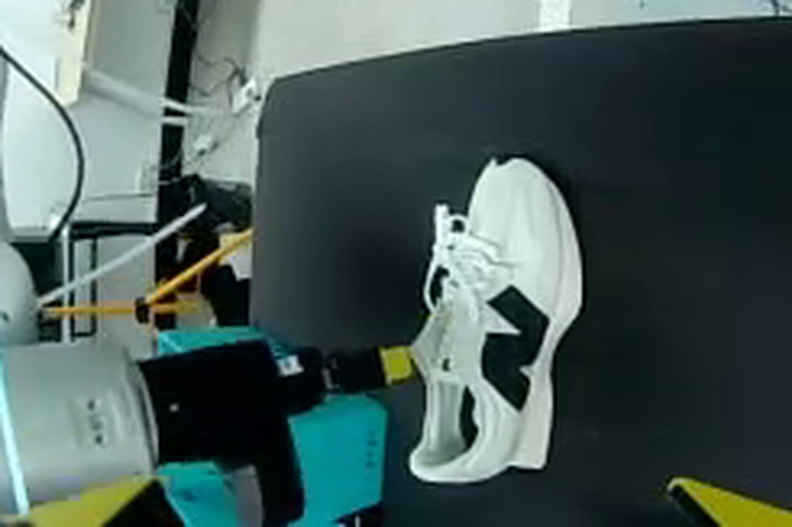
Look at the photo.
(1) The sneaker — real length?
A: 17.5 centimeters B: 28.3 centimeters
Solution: B
